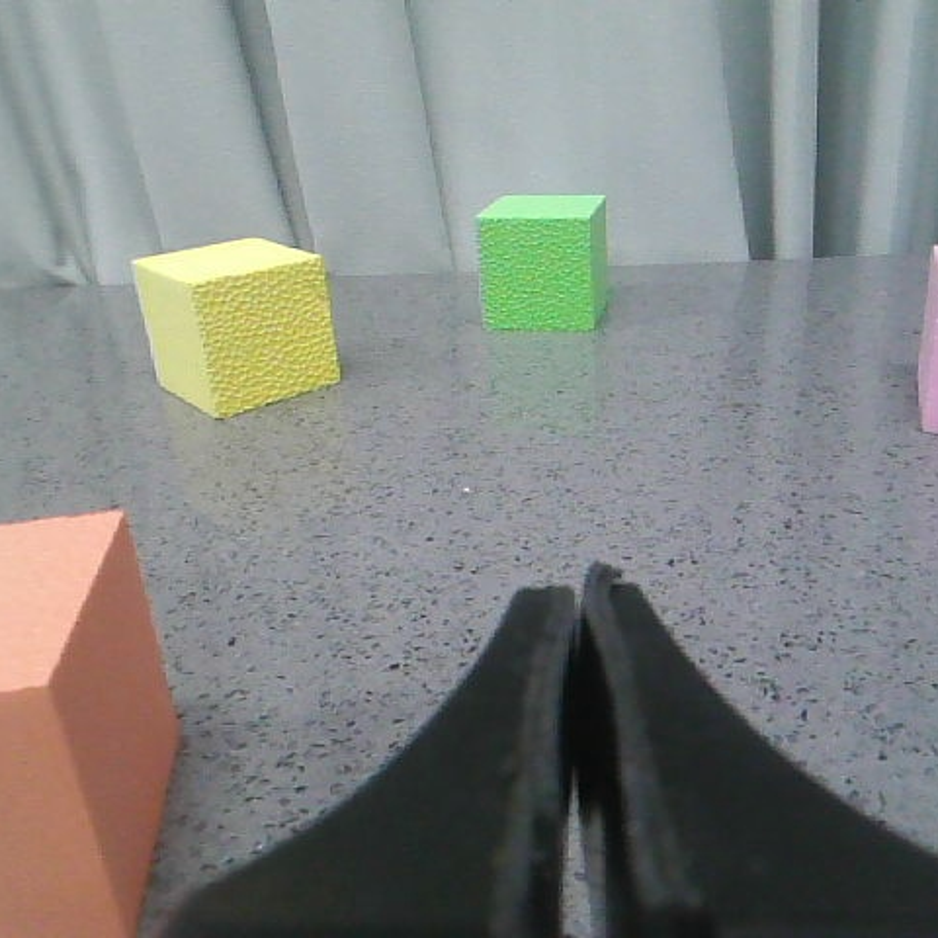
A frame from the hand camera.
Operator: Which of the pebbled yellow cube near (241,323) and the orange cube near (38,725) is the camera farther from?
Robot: pebbled yellow cube
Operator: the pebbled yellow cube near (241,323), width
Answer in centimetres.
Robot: 8.3
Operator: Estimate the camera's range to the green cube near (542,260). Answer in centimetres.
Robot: 49.2
